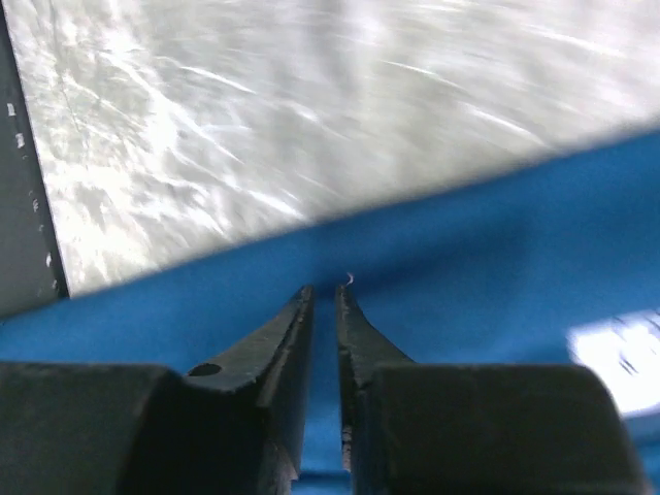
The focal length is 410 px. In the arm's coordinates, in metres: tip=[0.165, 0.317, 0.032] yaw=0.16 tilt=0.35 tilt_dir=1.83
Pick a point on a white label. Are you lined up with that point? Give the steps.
White label: pixel (620, 348)
Going straight down, the gripper lands at: (327, 271)
Gap right in the picture: about 0.131 m
Gap up in the picture: about -0.041 m
Picture right, in the arm's axes = (cos(yaw), sin(yaw)) = (cos(0.16), sin(0.16)) = (0.987, 0.159)
Picture up, in the arm's axes = (-sin(yaw), cos(yaw)) = (-0.159, 0.987)
Move = gap right * picture right + gap up * picture up = 0.131 * (0.987, 0.159) + (-0.041) * (-0.159, 0.987) = (0.136, -0.020) m
Target = tip + move = (0.165, 0.317) + (0.136, -0.020) = (0.301, 0.297) m
Length of the move = sqrt(0.136^2 + (-0.020)^2) = 0.137 m
Lined up (within 0.02 m)? 0.137 >= 0.02, so no
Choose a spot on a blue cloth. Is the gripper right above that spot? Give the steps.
Blue cloth: pixel (477, 273)
Going straight down, the gripper lands at: (327, 271)
Gap right in the picture: about 0.058 m
Gap up in the picture: about 0.002 m
Picture right, in the arm's axes = (cos(yaw), sin(yaw)) = (cos(0.16), sin(0.16)) = (0.987, 0.159)
Picture up, in the arm's axes = (-sin(yaw), cos(yaw)) = (-0.159, 0.987)
Move = gap right * picture right + gap up * picture up = 0.058 * (0.987, 0.159) + 0.002 * (-0.159, 0.987) = (0.057, 0.011) m
Target = tip + move = (0.165, 0.317) + (0.057, 0.011) = (0.222, 0.328) m
Length of the move = sqrt(0.057^2 + 0.011^2) = 0.058 m
Lined up (within 0.02 m)? 0.058 >= 0.02, so no
